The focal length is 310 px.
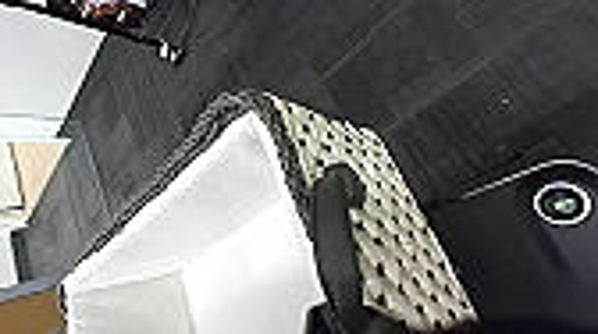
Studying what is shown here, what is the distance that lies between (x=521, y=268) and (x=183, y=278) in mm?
461

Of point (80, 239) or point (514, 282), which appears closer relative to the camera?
point (514, 282)

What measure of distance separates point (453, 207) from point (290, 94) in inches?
25.36

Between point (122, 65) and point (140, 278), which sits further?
point (122, 65)

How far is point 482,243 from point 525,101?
1.208ft

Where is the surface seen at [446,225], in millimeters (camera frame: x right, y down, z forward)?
(242, 87, 480)

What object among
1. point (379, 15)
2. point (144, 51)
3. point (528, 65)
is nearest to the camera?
point (528, 65)

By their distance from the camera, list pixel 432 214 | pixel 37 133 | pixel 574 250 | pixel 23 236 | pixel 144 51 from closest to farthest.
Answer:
1. pixel 574 250
2. pixel 432 214
3. pixel 144 51
4. pixel 37 133
5. pixel 23 236

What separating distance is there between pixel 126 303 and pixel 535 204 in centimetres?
54.5

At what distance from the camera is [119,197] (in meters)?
1.71

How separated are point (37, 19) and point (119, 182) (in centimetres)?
83.9

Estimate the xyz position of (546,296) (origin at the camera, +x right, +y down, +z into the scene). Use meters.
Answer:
(0.328, 0.163, 0.395)

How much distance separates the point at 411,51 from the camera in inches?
30.03

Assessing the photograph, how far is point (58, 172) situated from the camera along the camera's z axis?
2270 millimetres

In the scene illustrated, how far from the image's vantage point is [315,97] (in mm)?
929

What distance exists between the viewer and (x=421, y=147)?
29.65 inches

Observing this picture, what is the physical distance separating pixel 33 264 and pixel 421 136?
3.34 meters

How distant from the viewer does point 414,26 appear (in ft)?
2.48

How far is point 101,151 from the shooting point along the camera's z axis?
5.981 feet

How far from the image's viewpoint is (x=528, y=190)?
41.5 cm

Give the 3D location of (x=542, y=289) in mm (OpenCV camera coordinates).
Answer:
(325, 155, 397)

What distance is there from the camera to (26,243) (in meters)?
2.81
